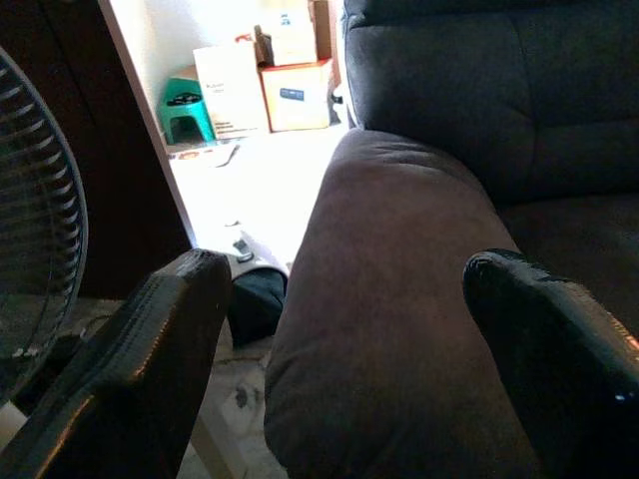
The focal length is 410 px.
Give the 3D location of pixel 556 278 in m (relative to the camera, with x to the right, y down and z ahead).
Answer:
(0.045, 0.007, 0.076)

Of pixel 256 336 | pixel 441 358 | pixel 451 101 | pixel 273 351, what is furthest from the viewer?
pixel 256 336

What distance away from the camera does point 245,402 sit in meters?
0.938

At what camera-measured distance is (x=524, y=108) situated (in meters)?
0.651

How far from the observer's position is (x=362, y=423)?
27.2 cm

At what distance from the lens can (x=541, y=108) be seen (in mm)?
651

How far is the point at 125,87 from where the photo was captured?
90.9cm

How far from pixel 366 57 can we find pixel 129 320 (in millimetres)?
721

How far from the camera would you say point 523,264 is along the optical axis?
0.282 feet

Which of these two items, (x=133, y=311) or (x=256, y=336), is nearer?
(x=133, y=311)

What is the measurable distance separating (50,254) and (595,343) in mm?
346

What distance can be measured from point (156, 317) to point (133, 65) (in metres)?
1.014

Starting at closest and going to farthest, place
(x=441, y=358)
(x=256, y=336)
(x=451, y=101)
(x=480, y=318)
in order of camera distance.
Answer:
(x=480, y=318), (x=441, y=358), (x=451, y=101), (x=256, y=336)

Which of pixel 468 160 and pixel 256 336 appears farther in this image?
pixel 256 336

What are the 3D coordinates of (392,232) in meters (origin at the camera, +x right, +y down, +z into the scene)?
(0.074, -0.008, 0.416)

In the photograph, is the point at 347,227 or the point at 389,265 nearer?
the point at 389,265

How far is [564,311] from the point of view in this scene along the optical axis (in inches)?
2.65

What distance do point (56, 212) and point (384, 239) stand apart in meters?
0.282

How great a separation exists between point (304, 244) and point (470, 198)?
0.248 meters

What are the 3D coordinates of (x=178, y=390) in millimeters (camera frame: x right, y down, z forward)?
(-25, 27, 71)

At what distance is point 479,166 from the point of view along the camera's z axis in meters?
0.682

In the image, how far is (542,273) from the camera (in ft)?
0.260

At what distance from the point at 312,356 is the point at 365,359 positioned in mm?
42
